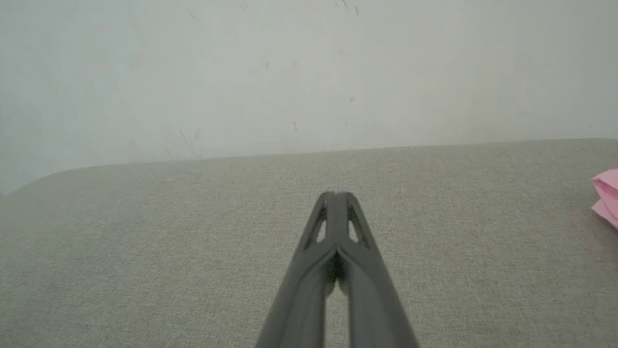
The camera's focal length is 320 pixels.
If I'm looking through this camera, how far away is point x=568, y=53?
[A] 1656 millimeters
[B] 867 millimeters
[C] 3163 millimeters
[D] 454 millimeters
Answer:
D
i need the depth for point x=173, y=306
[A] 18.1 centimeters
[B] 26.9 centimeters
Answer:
B
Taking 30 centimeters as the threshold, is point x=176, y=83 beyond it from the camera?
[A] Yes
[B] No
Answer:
A
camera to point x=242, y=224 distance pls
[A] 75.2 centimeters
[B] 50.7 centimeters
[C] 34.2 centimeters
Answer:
C
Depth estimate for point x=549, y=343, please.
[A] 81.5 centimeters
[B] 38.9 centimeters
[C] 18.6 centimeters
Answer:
C
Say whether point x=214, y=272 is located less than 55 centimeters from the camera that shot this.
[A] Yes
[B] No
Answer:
A
